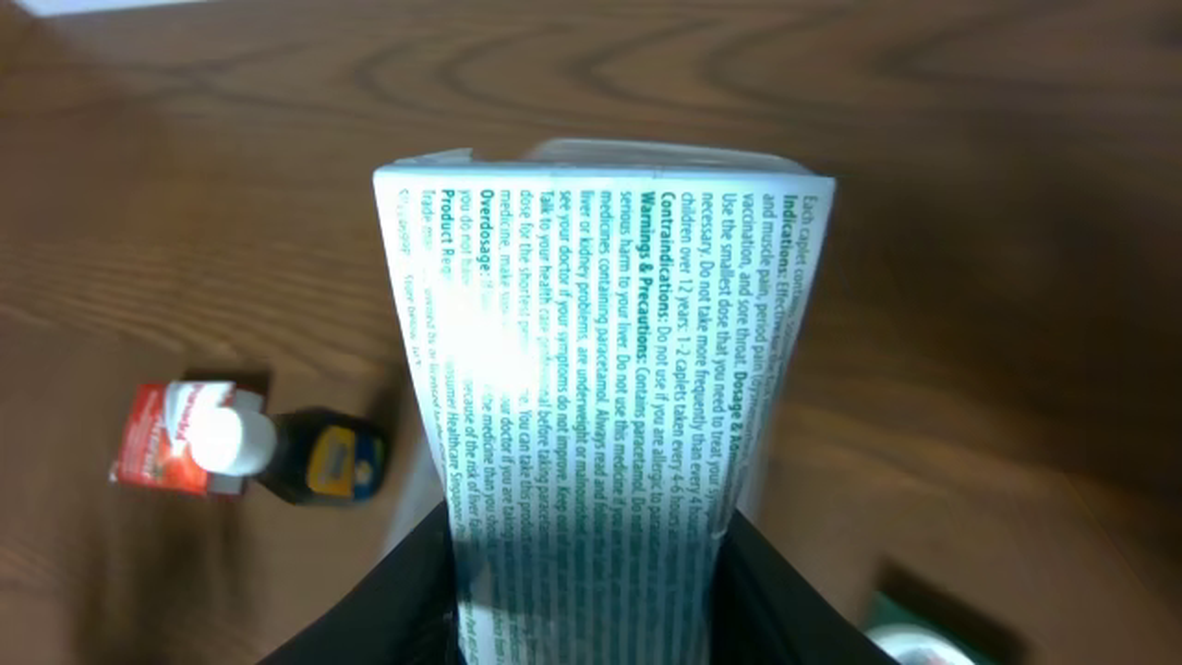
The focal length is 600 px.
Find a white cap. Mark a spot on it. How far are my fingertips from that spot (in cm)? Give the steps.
Where the fingertips would meet: at (584, 550), depth ≈ 9.5 cm
White cap: at (231, 433), depth ≈ 27.0 cm
Forward = object depth - fingertip depth = 27.0 - 9.5 = 17.5 cm
Right of the fingertips ≈ -16.0 cm
Down from the fingertips ≈ 1.2 cm
Straight-line distance = √(forward² + right² + down²) = √(17.5² + (-16.0)² + 1.2²) = 23.7 cm
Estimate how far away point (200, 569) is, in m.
0.38
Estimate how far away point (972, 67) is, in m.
0.33
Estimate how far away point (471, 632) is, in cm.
8.6
